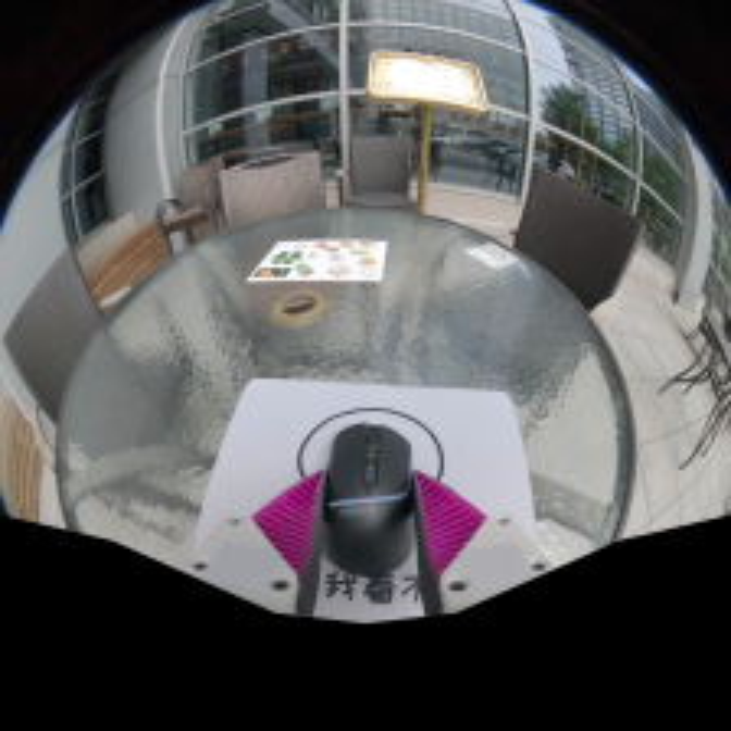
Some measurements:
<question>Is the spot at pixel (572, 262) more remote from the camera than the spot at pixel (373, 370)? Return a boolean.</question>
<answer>true</answer>
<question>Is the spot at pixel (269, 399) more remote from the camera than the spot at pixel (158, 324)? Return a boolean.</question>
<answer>false</answer>
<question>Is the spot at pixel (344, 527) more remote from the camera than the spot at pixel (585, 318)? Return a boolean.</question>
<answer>false</answer>
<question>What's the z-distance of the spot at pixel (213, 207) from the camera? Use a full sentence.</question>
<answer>The depth of the spot at pixel (213, 207) is 1.920 metres.</answer>
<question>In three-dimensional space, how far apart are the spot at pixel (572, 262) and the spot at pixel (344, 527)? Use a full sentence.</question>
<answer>The estimated distance from the spot at pixel (344, 527) to the spot at pixel (572, 262) is 1.138 metres.</answer>
